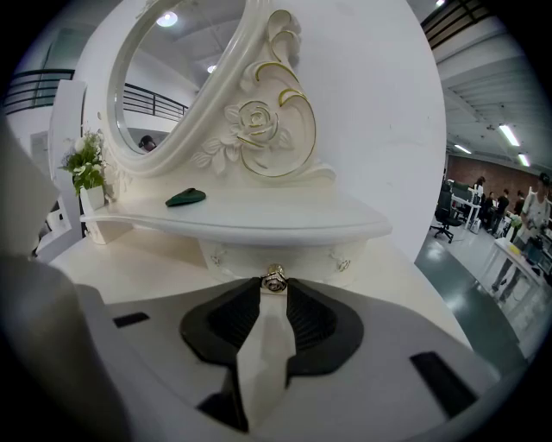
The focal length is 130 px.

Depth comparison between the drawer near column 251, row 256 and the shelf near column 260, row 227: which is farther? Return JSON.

{"answer": "drawer"}

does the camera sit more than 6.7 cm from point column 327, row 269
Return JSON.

{"answer": true}

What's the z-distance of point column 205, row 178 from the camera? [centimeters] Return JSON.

{"answer_cm": 21.4}

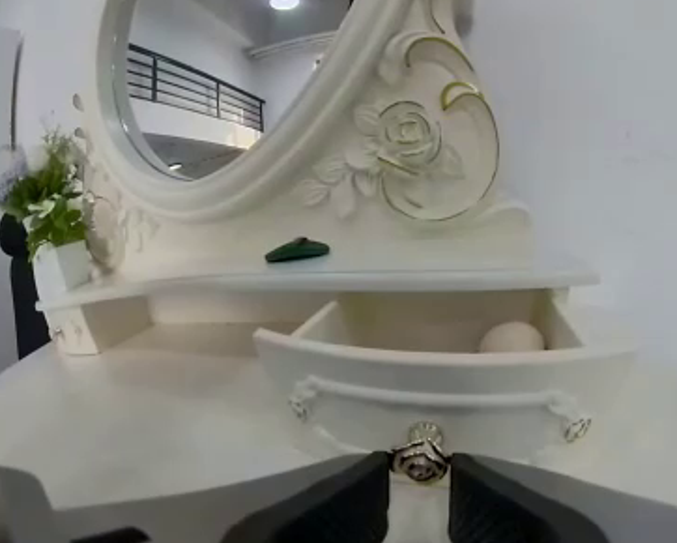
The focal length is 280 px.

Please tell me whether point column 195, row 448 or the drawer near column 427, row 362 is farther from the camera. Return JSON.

{"answer": "point column 195, row 448"}

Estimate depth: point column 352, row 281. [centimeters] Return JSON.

{"answer_cm": 17.1}

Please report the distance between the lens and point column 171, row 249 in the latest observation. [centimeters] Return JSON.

{"answer_cm": 41.1}

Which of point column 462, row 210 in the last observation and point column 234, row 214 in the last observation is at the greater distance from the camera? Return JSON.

{"answer": "point column 234, row 214 in the last observation"}

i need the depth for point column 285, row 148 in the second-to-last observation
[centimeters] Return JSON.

{"answer_cm": 17.6}

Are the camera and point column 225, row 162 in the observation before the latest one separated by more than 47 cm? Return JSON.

{"answer": false}

